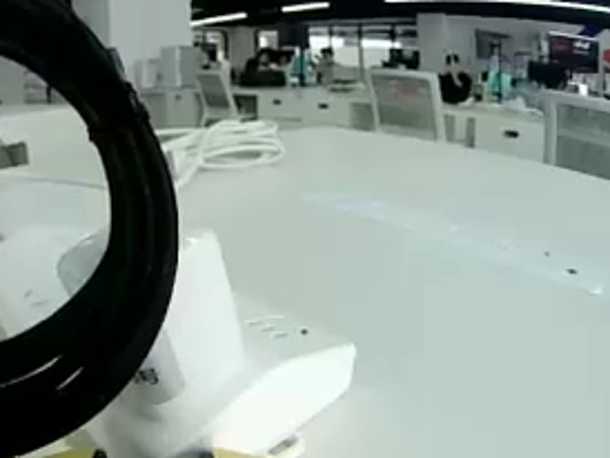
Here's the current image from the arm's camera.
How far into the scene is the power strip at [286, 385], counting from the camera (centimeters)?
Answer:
about 14.6 cm
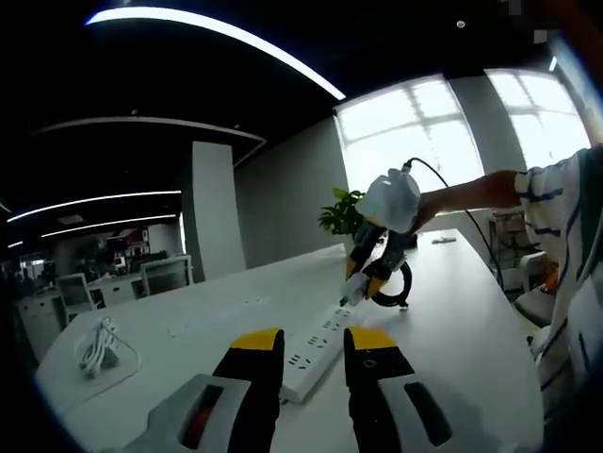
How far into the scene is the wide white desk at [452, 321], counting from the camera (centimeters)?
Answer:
about 23.1 cm
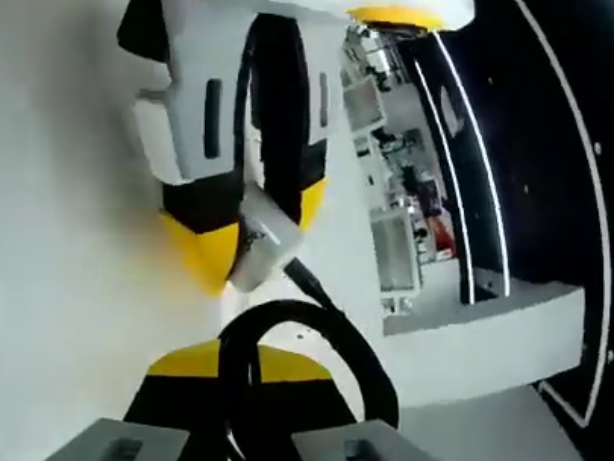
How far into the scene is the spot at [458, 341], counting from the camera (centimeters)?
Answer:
about 241.2 cm
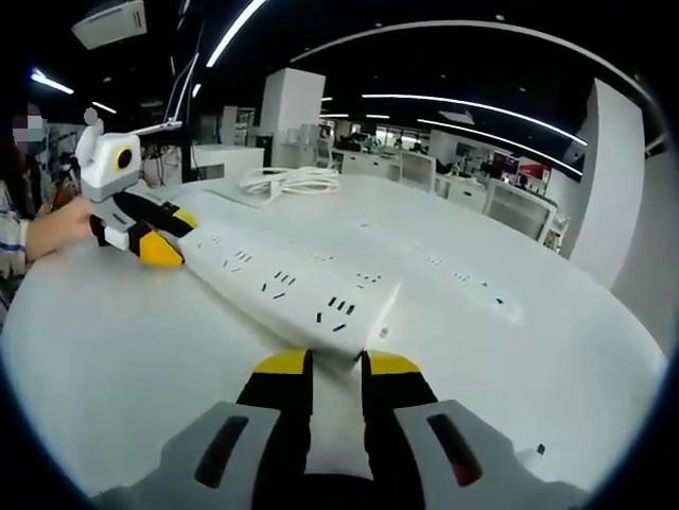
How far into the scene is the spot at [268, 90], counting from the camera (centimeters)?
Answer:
about 389.7 cm
